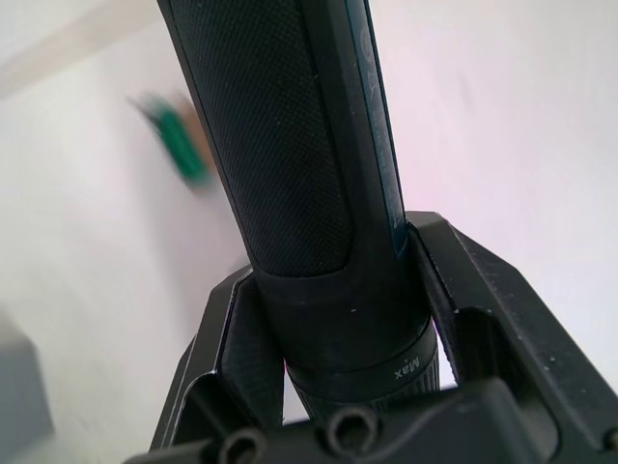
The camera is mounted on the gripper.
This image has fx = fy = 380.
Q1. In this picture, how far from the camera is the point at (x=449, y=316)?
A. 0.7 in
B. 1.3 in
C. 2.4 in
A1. C

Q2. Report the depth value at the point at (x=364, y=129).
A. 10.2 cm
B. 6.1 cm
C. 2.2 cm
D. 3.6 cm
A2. B

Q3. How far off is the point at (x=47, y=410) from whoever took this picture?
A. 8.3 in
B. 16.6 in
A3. A

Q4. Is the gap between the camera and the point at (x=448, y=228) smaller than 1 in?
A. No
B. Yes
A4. A

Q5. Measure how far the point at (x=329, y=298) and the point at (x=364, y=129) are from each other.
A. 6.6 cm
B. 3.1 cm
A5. B

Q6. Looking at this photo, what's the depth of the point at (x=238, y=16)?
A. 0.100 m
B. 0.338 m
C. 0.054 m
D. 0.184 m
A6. C

